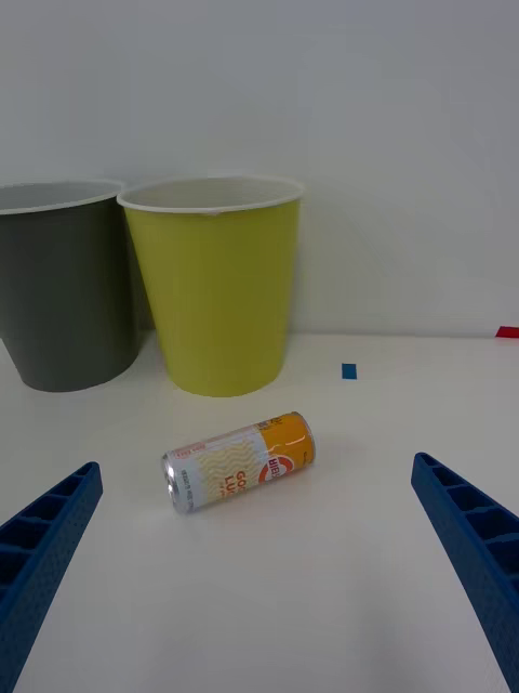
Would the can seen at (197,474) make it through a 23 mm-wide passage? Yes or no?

no

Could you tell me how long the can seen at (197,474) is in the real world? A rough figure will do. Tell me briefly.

around 133 mm

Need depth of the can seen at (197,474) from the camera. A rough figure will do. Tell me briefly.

Estimated at 353 mm.

